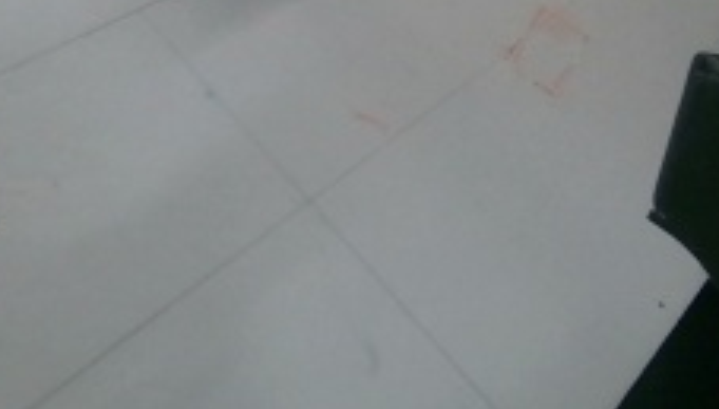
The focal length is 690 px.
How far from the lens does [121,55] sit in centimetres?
22.0

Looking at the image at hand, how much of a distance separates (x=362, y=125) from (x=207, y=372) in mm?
101

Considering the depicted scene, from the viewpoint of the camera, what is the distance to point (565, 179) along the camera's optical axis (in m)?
0.26

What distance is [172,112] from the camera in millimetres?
218

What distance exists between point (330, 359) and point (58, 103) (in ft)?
0.38

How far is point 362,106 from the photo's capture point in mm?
246

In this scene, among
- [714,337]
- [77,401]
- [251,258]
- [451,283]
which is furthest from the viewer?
[714,337]

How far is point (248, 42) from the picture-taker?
241 mm

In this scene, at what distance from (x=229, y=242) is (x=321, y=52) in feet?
0.28

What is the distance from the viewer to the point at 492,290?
0.758ft

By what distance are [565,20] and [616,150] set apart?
2.56 inches

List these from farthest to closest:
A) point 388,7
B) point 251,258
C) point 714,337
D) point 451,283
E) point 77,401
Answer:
point 388,7, point 714,337, point 451,283, point 251,258, point 77,401

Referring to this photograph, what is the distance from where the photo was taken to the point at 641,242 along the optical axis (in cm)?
26.2

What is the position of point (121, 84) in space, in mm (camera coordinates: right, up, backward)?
(-78, 39, -216)

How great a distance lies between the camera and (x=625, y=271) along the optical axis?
10.00 inches

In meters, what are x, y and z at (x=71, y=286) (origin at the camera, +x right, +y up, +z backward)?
(-0.079, -0.023, -0.183)

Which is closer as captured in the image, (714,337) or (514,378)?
(514,378)

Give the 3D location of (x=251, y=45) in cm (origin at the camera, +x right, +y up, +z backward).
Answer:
(-3.9, 5.7, -24.1)

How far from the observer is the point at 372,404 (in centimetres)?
20.0

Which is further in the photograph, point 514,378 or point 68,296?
point 514,378

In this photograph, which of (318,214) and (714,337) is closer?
(318,214)

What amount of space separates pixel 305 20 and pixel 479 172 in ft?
0.28

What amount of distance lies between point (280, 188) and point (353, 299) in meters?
0.04
